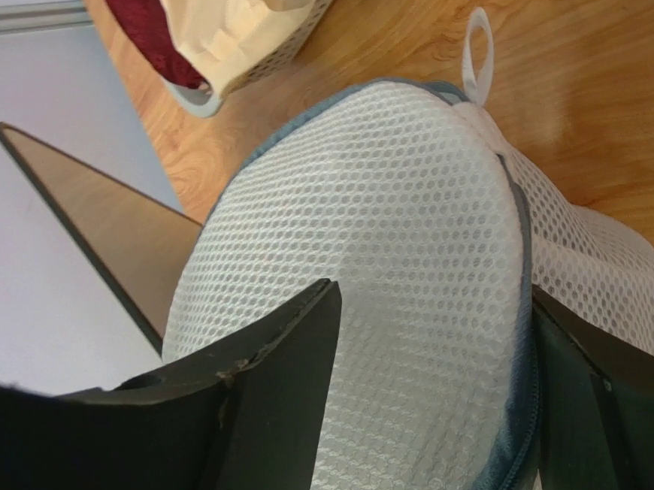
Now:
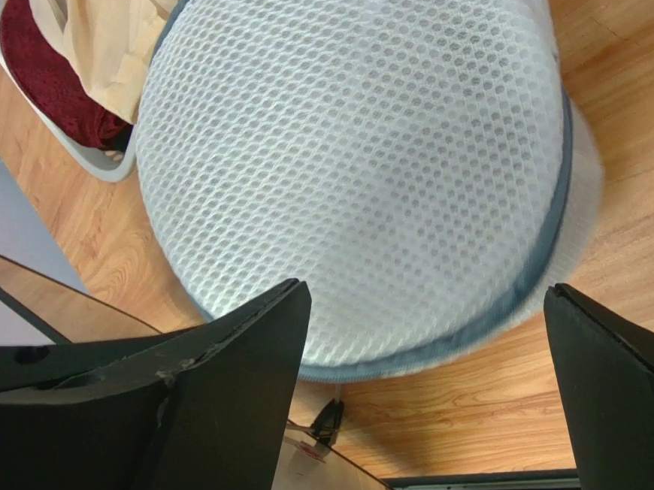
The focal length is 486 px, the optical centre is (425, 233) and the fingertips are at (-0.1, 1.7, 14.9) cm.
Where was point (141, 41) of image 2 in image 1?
[239, 22]
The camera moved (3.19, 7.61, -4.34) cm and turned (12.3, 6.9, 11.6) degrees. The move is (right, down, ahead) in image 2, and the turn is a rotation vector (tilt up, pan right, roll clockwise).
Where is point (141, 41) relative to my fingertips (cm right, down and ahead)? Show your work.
In image 1: (239, 22)
Lens distortion: small
With the camera's turn undone = (239, 22) rotated by (-12.3, -6.9, -11.6) degrees = (153, 174)
Parallax in y = 174 − 41 = 133 px
Pixels from centre = 174 − 233 = -59 px
Depth = (focal length × move down − pixels from centre × move ahead) ÷ parallax = (486 × 7.61 − (-59) × (-4.34)) ÷ 133 = (3698.46 − 256.06) ÷ 133 = 3442.4 ÷ 133 = 25.9 cm
Right of the camera ≈ -15.3 cm
Down from the camera ≈ -10.4 cm
Offset = (right, down, depth) − fingertips = (-15.3, -10.4, 25.9) − (-0.1, 1.7, 14.9) = (-15.2, -12.1, 11.0) cm
Between the fingers? no
